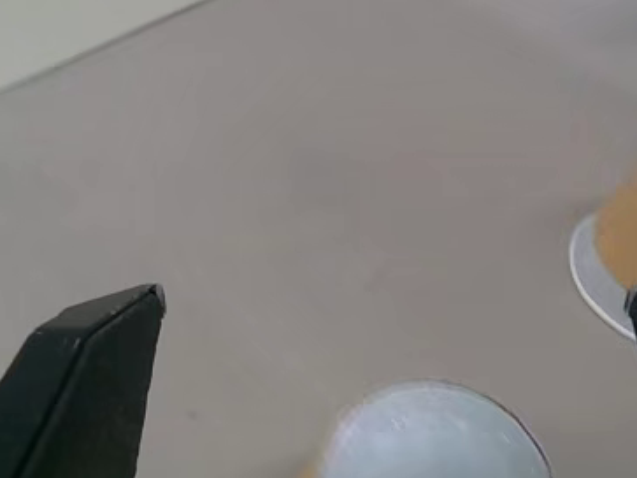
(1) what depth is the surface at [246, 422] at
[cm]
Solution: about 21.8 cm
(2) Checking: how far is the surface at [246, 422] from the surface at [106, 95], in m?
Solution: about 0.162 m
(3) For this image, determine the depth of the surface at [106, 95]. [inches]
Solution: about 11.9 in
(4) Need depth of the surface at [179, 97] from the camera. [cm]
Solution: about 30.8 cm
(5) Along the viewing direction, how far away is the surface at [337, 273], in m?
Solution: about 0.259 m
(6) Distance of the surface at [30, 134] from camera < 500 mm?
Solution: yes
